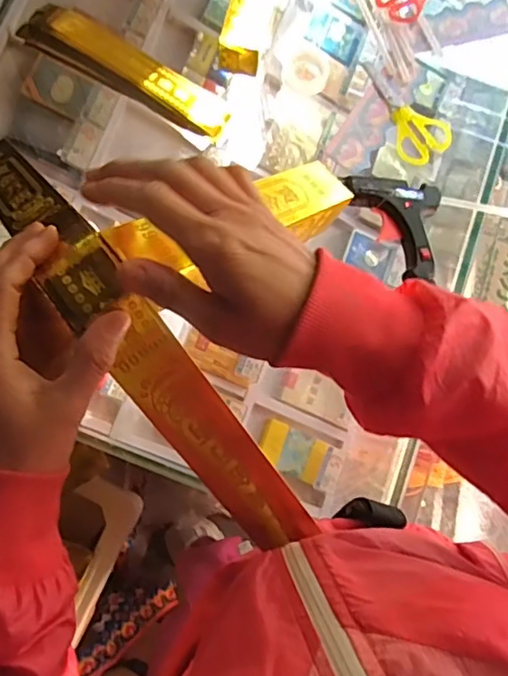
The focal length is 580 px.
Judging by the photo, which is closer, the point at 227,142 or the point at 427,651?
the point at 427,651

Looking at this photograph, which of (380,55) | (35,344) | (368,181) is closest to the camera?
(35,344)

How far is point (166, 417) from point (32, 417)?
0.083 metres

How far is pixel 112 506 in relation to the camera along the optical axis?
2.913 feet

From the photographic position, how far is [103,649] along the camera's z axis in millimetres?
975

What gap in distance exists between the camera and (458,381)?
28.8cm

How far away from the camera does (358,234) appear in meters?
0.748

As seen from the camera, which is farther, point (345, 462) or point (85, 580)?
point (85, 580)

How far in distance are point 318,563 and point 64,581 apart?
0.455 feet

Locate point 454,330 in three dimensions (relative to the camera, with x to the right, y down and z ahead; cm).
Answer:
(9.5, -0.4, 29.1)

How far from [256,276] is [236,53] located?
0.399 metres

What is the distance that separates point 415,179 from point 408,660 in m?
0.676

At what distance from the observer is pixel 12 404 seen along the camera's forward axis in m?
0.284

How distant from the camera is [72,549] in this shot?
84.6cm

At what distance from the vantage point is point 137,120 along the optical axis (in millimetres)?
667

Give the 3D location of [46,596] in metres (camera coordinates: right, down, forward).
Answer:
(-0.109, 0.136, 0.291)

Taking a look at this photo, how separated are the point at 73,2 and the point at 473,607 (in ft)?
2.314

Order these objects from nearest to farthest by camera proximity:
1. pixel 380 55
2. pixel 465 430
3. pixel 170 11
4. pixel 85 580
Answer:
pixel 465 430
pixel 380 55
pixel 170 11
pixel 85 580

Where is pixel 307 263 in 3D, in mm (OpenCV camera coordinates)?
(26, -38, 295)

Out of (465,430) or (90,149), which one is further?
(90,149)

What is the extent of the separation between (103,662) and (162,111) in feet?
2.927

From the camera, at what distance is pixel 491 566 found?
1.266 feet

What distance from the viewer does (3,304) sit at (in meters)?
0.286
